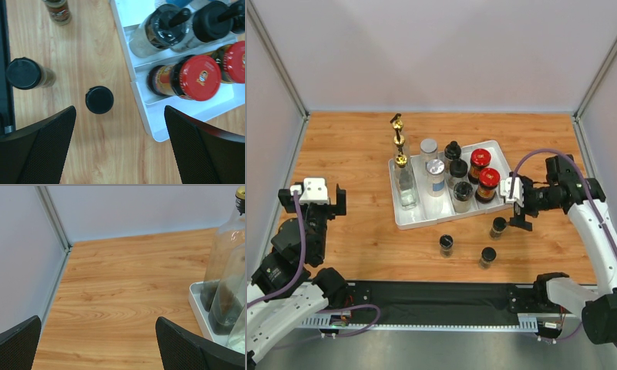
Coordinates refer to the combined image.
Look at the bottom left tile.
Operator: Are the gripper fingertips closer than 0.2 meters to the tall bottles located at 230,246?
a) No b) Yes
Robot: a
